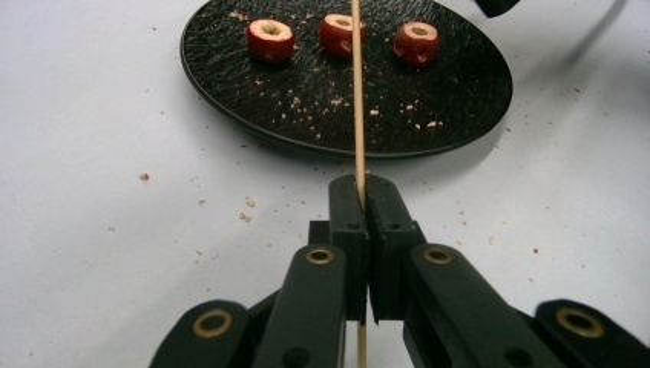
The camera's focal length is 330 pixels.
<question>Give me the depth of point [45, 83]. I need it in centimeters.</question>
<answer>19.5 centimeters</answer>
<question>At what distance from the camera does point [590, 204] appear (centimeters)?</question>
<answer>17.8 centimeters</answer>
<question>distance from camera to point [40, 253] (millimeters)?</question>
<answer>132 millimeters</answer>
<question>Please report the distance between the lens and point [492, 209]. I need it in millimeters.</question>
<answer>169 millimeters</answer>
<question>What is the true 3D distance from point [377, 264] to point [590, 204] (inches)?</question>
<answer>6.4 inches</answer>
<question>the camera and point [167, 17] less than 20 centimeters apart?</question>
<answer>Nope</answer>
